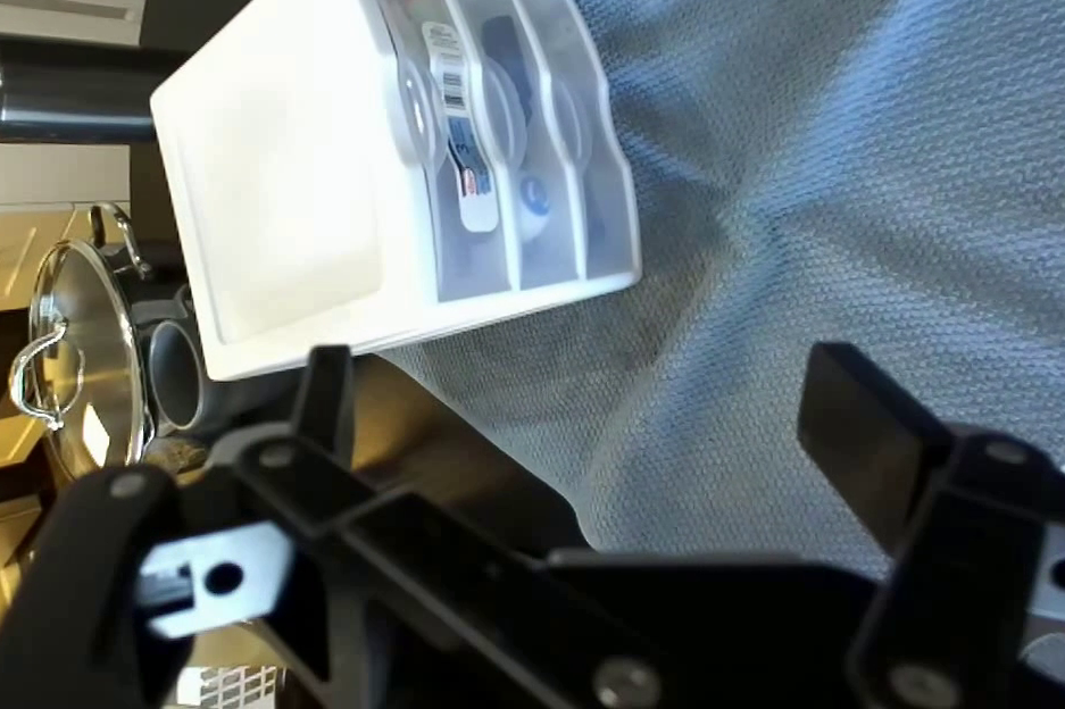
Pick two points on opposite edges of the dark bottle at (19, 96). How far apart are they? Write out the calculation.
True size ≈ 8.0 cm
Opposite edges: (17, 143), (23, 35)
Size in the image = sqrt((23 - 17)^2 + (143 - 35)^2) = 108 px
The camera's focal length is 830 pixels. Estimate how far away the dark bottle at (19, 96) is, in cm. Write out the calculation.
Distance from the camera = focal length * true size / size in the image = 830 * 8.0 / 108 = 61.5 cm
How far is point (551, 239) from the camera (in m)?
0.406
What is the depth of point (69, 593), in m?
0.088
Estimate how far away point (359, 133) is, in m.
0.371
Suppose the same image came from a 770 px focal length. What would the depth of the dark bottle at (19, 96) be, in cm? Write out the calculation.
Distance from the camera = focal length * true size / size in the image = 770 * 8.0 / 108 = 57.0 cm
